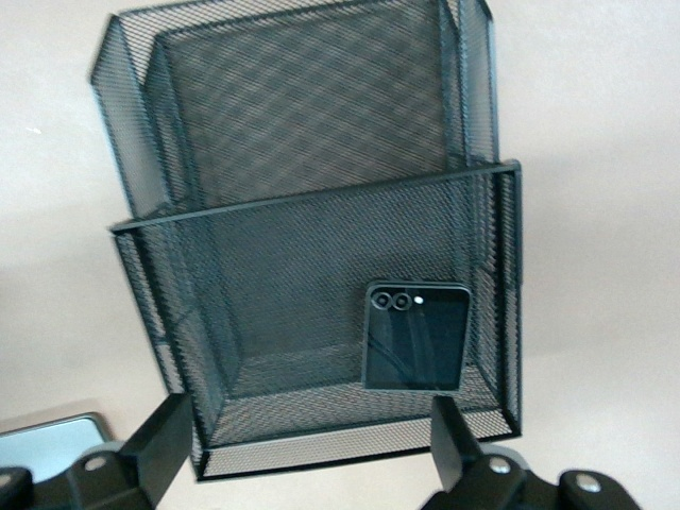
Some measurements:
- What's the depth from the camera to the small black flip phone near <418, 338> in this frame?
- 28.6 centimeters
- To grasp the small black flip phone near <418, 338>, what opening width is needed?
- 7.1 centimeters
